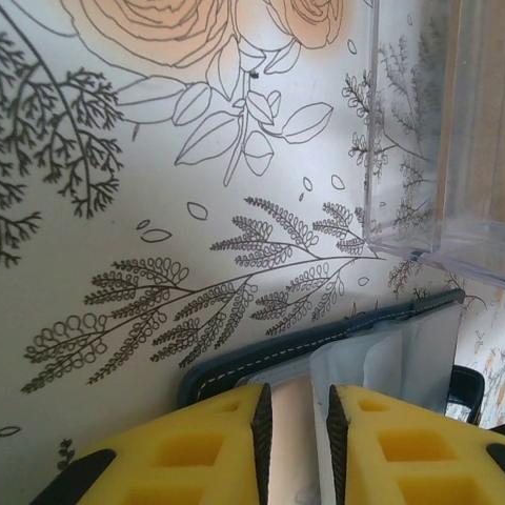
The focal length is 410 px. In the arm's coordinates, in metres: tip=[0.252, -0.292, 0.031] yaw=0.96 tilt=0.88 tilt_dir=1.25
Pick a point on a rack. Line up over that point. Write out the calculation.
Rack: at (405, 157)
Going straight down, the gripper lands at: (263, 384)
Error right in the image ≈ 0.073 m
Error up in the image ≈ 0.054 m
Image right, in the arm's axes = (cos(yaw), sin(yaw)) = (cos(0.96), sin(0.96)) = (0.574, 0.819)
Image up, in the arm's axes = (-sin(yaw), cos(yaw)) = (-0.819, 0.574)
Move = error right × image right + error up × image up = 0.073 × (0.574, 0.819) + 0.054 × (-0.819, 0.574) = (-0.002, 0.091) m
Target = tip + move = (0.252, -0.292) + (-0.002, 0.091) = (0.250, -0.201) m
Distance to move = √((-0.002)² + 0.091²) = 0.091 m
Lined up before moving (within 0.02 m)? 0.091 ≥ 0.02, so no
